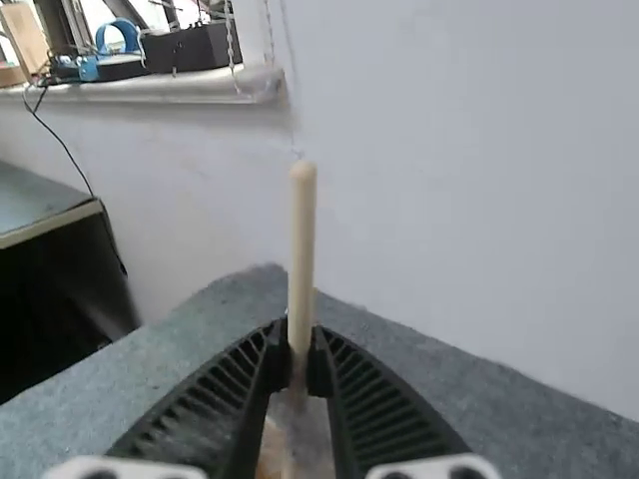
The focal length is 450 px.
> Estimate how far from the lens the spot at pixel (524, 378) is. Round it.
Roughly 39 centimetres.
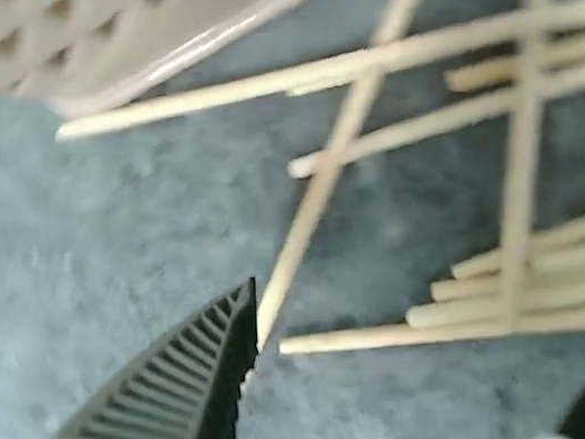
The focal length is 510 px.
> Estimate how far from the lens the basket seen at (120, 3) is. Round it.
Roughly 11 centimetres.
